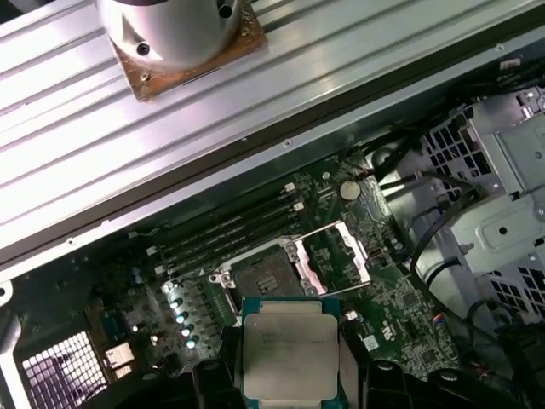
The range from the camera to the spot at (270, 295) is 331 mm.
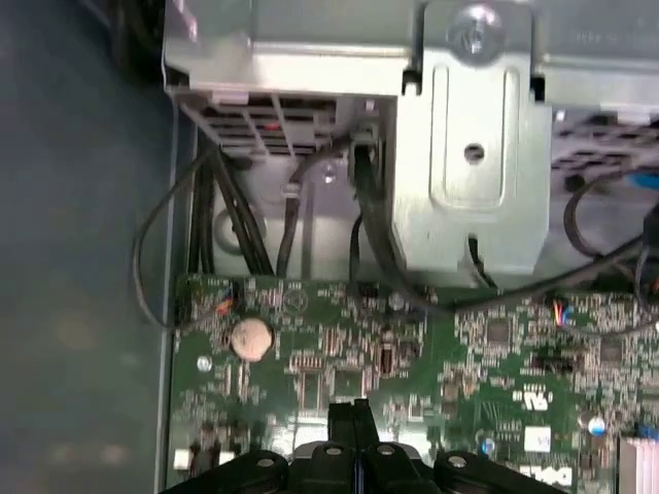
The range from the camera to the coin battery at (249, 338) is 198 mm.
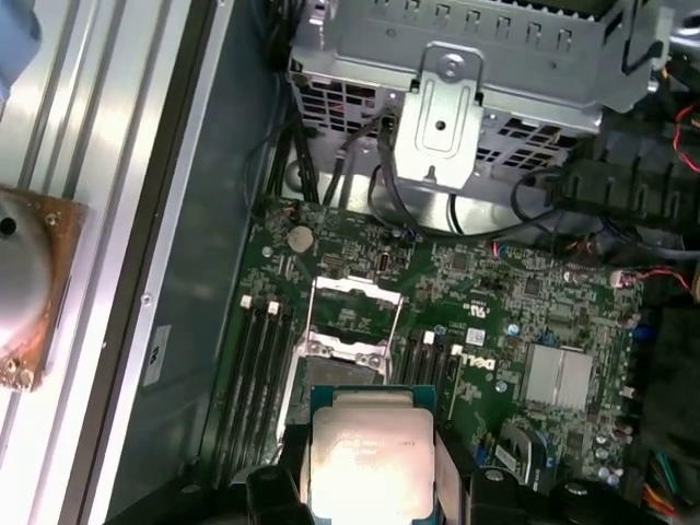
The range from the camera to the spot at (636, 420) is 313 mm.
